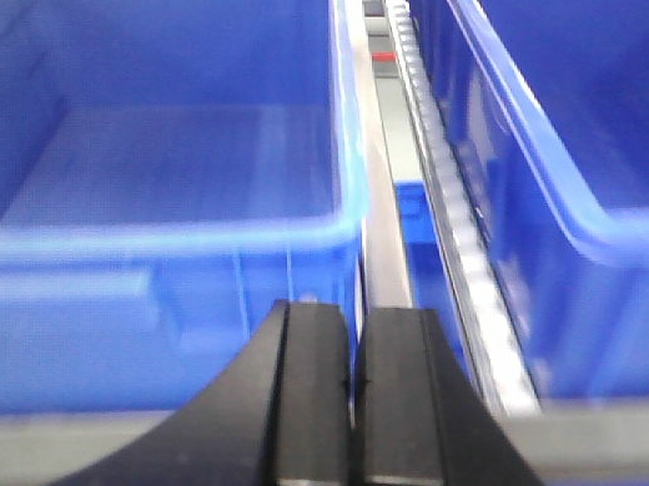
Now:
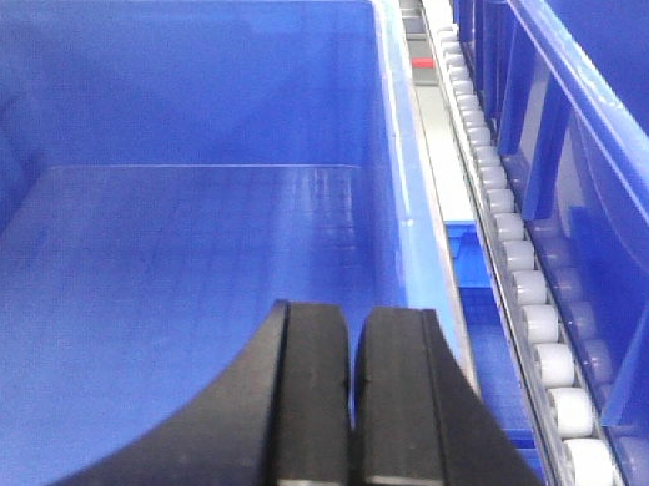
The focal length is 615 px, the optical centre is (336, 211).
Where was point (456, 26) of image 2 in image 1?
[407, 4]
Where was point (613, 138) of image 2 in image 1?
[485, 55]
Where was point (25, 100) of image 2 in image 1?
[56, 51]
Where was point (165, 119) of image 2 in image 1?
[166, 67]
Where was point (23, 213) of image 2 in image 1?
[55, 141]
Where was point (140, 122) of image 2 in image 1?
[146, 70]
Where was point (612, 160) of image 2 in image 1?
[484, 69]
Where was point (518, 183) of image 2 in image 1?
[448, 119]
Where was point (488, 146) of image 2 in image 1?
[428, 95]
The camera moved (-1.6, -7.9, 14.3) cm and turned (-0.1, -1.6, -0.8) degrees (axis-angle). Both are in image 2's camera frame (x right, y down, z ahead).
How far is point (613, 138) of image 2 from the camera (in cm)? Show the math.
In image 1: (485, 55)
Lens distortion: small
Without the rotation = (485, 55) rotated by (0.1, 1.6, 0.8) degrees = (506, 55)
Disparity in x = 506 - 613 = -107 px
Pixels from centre = 506 - 336 = 170 px
Depth = (focal length · move right - pixels from centre · move ahead) / disparity = (615 · (-1.6) - 170 · 14.3) / (-107) = (-984 - 2431) / (-107) = -3415 / (-107) = 31.9 cm
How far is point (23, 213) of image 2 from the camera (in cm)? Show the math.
In image 1: (55, 141)
Lens distortion: small
Without the rotation = (55, 141) rotated by (0.1, 1.6, 0.8) degrees = (76, 137)
Disparity in y = 137 - 213 = -76 px
Pixels from centre = 137 - 211 = -74 px
Depth = (focal length · move down - pixels from centre · move ahead) / disparity = (615 · (-7.9) - (-74) · 14.3) / (-76) = (-4858.5 - (-1058.2)) / (-76) = -3800.3 / (-76) = 50.0 cm
